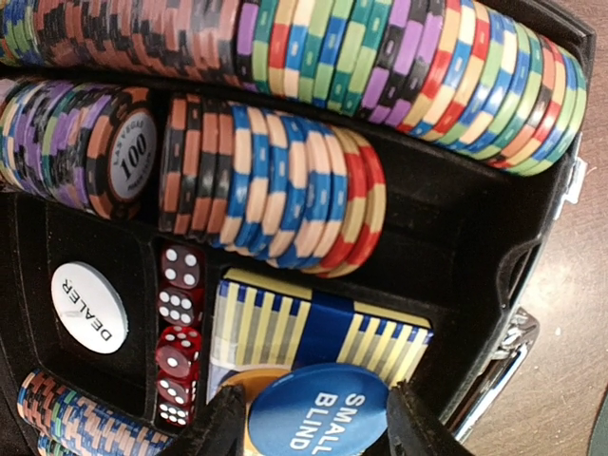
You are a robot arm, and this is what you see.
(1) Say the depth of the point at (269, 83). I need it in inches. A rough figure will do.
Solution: ~3 inches
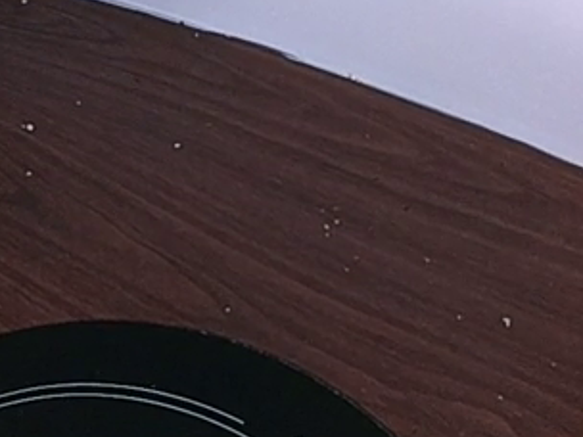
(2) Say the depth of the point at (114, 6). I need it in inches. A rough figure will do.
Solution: ~25 inches
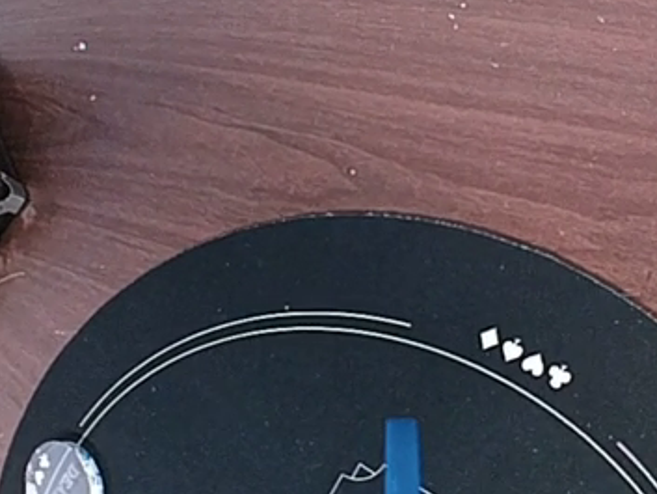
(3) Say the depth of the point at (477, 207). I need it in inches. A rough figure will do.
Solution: ~10 inches
